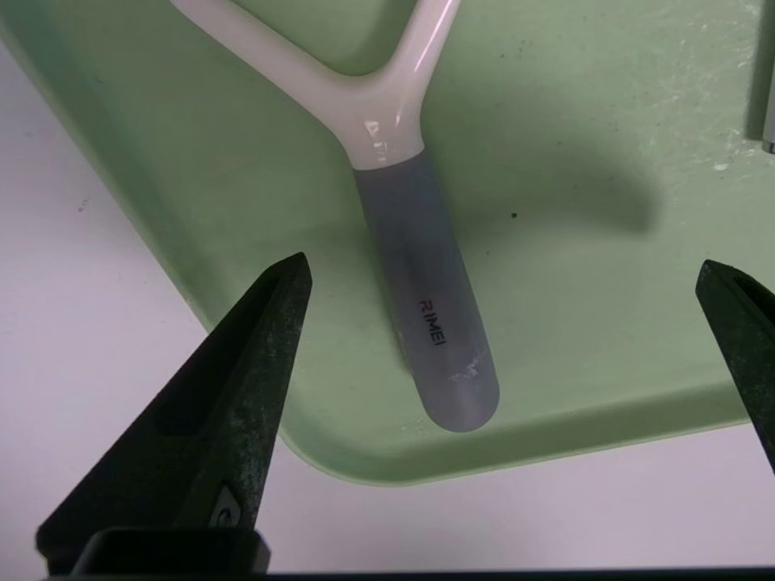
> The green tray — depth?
0.122 m
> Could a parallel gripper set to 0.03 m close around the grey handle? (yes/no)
yes
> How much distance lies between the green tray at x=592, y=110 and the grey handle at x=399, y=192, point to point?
0.050 m
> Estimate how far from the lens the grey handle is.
0.116 m
